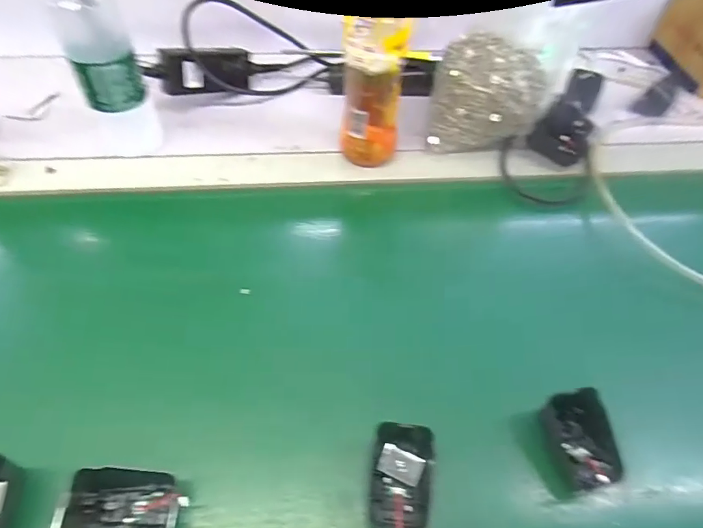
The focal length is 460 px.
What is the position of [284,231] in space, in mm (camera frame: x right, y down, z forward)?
(-110, -54, 752)

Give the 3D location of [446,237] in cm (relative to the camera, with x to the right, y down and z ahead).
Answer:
(14.1, -3.9, 68.2)

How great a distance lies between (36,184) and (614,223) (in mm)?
638

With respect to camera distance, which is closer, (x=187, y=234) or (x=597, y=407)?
(x=597, y=407)

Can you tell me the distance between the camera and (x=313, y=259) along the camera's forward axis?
29.59 inches

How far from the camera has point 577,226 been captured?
1.779ft

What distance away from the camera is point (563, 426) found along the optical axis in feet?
1.21

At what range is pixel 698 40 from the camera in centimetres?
61.9

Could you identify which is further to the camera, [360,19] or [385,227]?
[385,227]

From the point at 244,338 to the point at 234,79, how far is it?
389 mm

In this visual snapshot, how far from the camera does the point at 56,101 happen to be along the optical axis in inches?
23.55

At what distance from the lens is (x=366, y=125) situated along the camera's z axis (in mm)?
504

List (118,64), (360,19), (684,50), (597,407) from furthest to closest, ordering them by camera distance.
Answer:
1. (684,50)
2. (118,64)
3. (360,19)
4. (597,407)

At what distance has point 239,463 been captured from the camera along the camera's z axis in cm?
68.8

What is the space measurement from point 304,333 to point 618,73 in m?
0.61

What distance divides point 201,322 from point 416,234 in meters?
0.37

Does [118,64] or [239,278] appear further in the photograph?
[239,278]

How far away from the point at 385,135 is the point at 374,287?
0.28m

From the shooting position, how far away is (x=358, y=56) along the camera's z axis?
0.44m

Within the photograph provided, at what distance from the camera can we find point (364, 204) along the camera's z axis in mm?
730

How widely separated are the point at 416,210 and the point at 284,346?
30.3cm

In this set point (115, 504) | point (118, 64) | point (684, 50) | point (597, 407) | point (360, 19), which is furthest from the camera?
point (684, 50)

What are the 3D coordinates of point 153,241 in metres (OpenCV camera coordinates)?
(-0.307, -0.035, 0.712)
